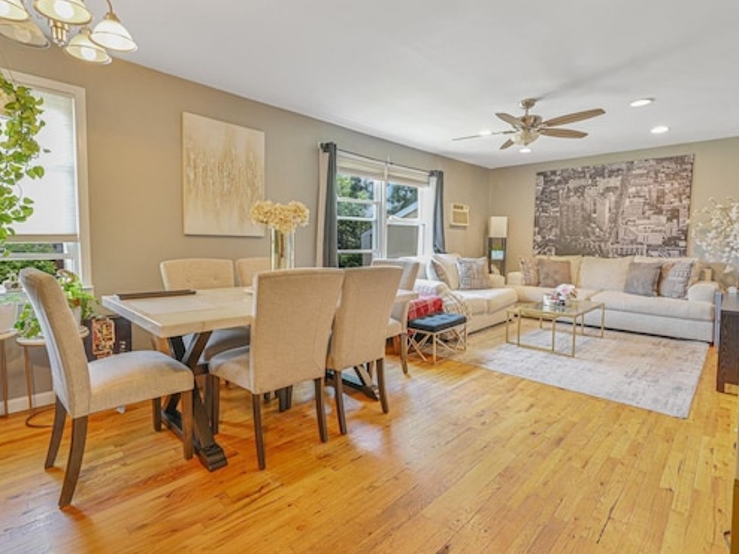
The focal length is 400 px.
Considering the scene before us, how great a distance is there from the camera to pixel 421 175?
5.69 meters

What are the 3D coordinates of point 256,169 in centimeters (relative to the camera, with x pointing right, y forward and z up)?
(-105, 367, 100)

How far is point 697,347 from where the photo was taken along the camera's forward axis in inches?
171

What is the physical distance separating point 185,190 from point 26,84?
115 centimetres

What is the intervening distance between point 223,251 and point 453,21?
254cm

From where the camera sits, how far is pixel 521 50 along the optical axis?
2.63 meters

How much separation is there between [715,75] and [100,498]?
4.70 meters

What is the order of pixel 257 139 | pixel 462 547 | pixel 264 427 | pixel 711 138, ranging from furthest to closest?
pixel 711 138 > pixel 257 139 > pixel 264 427 > pixel 462 547

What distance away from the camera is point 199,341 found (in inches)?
80.9

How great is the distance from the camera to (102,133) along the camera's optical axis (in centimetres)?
278

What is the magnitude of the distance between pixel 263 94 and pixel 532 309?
336 centimetres

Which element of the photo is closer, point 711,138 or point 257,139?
point 257,139

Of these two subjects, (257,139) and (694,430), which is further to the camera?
(257,139)

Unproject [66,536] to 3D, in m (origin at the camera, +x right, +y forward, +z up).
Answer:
(-1.18, 1.57, -1.01)

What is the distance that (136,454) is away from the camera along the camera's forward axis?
213 cm

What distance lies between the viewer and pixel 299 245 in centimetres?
417

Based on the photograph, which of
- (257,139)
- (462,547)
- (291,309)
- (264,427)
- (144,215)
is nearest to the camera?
(462,547)

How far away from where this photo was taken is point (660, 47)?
2574 mm

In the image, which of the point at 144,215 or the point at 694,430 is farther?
the point at 144,215

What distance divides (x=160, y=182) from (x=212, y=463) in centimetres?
217

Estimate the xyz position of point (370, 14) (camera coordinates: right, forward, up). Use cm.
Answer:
(1, 220, 146)

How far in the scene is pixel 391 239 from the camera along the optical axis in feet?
18.1

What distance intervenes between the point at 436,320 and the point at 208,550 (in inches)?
105
